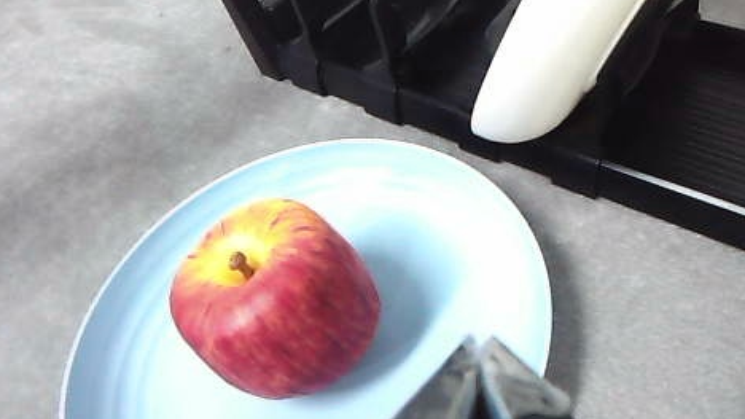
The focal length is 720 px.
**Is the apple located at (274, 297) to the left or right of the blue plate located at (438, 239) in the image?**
left

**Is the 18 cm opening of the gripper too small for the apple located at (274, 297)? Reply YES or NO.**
NO.

